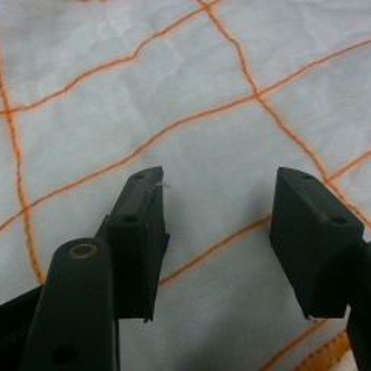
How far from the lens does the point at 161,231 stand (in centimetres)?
9.2

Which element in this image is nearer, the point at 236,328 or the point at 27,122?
the point at 236,328

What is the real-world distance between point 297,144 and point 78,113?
8.6cm

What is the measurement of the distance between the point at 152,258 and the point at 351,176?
0.260 feet

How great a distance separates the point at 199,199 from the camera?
0.116 m

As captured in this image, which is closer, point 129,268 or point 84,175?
point 129,268

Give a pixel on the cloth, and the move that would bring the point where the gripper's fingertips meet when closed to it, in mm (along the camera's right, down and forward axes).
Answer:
(93, 116), offset (-48, -34, 21)

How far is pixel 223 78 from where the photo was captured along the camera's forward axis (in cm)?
13.9

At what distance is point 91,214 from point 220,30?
0.331 ft

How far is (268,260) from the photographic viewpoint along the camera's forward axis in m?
0.095

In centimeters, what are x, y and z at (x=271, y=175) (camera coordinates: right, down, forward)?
(3.0, -0.4, 11.9)

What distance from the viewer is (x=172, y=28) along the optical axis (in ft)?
0.502

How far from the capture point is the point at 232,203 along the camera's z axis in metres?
0.114

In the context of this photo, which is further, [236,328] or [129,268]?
[236,328]

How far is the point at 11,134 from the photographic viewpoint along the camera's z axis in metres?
0.131

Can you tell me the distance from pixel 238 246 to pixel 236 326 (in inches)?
0.95

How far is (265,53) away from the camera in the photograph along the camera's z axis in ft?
0.474

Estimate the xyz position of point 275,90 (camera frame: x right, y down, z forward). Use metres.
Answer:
(0.037, -0.039, 0.136)
